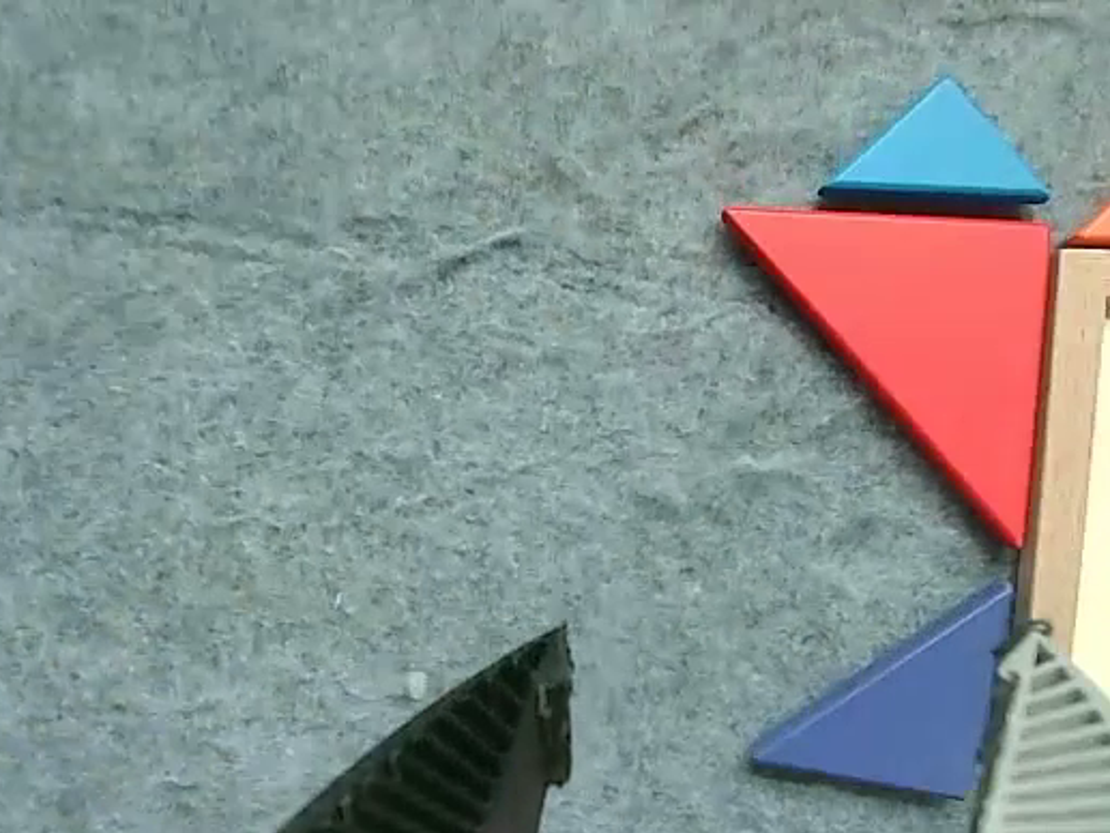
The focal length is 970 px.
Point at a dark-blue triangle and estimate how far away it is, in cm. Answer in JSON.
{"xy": [900, 711], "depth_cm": 20.8}
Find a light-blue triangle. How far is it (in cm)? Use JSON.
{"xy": [941, 162], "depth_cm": 20.3}
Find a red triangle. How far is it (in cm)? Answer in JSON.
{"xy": [922, 346], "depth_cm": 20.5}
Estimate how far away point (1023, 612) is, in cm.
20.9
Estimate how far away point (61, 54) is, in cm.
21.7
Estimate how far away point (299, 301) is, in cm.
21.7
